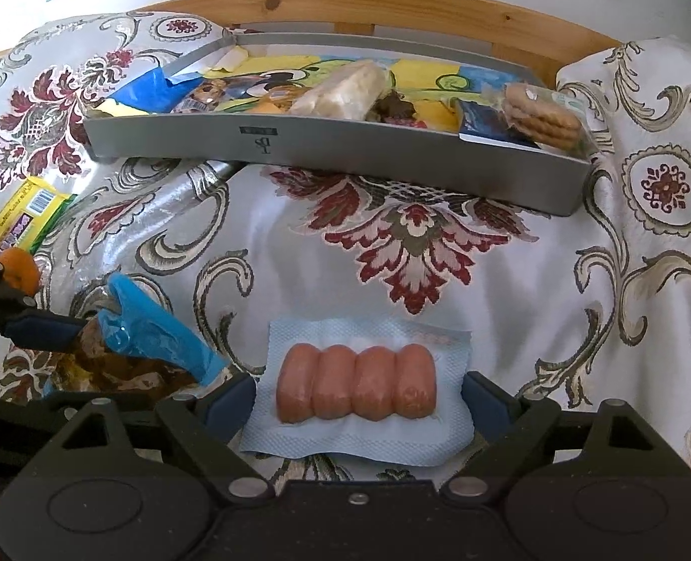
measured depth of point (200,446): 2.7 in.
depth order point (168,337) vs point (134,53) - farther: Point (134,53).
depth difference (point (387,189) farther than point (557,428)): 4.6 in.
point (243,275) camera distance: 6.8 in.
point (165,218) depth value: 7.7 in.
